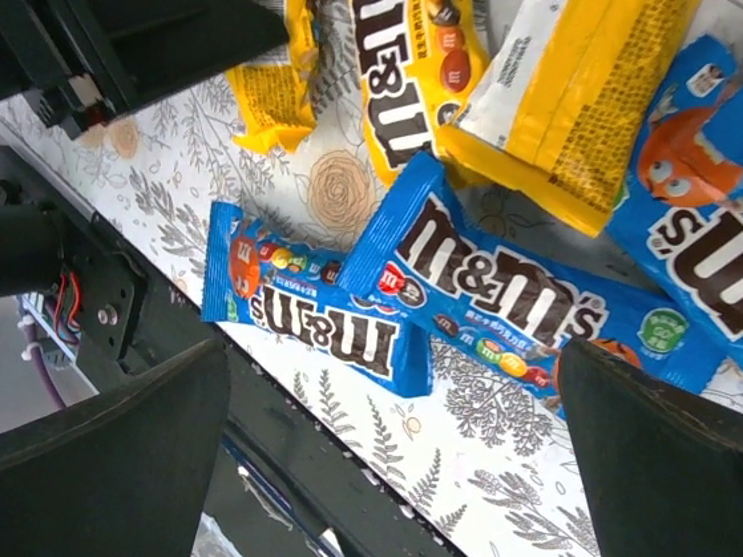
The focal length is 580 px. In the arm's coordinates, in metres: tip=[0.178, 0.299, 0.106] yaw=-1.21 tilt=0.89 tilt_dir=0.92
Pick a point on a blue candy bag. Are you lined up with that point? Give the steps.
Blue candy bag: at (271, 290)
Where the gripper would land, going straight down: (505, 304)
Offset right in the image ~ -0.119 m
Offset up in the image ~ -0.004 m
Image right, in the arm's axes = (cos(yaw), sin(yaw)) = (cos(-1.21), sin(-1.21)) = (0.353, -0.936)
Image up, in the arm's axes = (-sin(yaw), cos(yaw)) = (0.936, 0.353)
Move = offset right * image right + offset up * image up = -0.119 * (0.353, -0.936) + (-0.004) * (0.936, 0.353) = (-0.046, 0.110) m
New position = tip + move = (0.178, 0.299) + (-0.046, 0.110) = (0.132, 0.409) m
Length of the move = sqrt((-0.046)**2 + 0.110**2) = 0.119 m
Lined up (within 0.02 m)? 0.119 >= 0.02, so no
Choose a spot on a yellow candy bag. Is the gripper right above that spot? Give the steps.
Yellow candy bag: at (541, 133)
Where the gripper would land, going straight down: (505, 304)
Offset right in the image ~ 0.014 m
Offset up in the image ~ 0.060 m
Image right, in the arm's axes = (cos(yaw), sin(yaw)) = (cos(-1.21), sin(-1.21)) = (0.353, -0.936)
Image up, in the arm's axes = (-sin(yaw), cos(yaw)) = (0.936, 0.353)
Move = offset right * image right + offset up * image up = 0.014 * (0.353, -0.936) + 0.060 * (0.936, 0.353) = (0.061, 0.008) m
New position = tip + move = (0.178, 0.299) + (0.061, 0.008) = (0.239, 0.307) m
Length of the move = sqrt(0.061**2 + 0.008**2) = 0.062 m
Lined up (within 0.02 m)? 0.062 >= 0.02, so no
